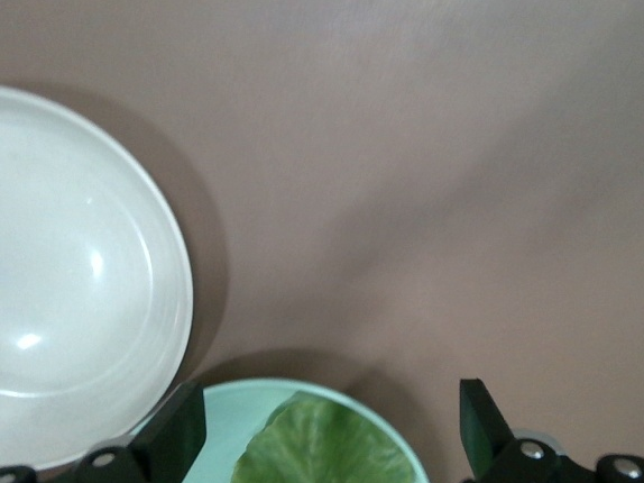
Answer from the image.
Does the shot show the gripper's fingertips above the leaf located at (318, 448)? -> yes
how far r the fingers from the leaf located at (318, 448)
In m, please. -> 0.091
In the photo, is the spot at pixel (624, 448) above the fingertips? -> no
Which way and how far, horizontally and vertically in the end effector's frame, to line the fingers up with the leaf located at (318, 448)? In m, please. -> 0.012 to the left / 0.066 down
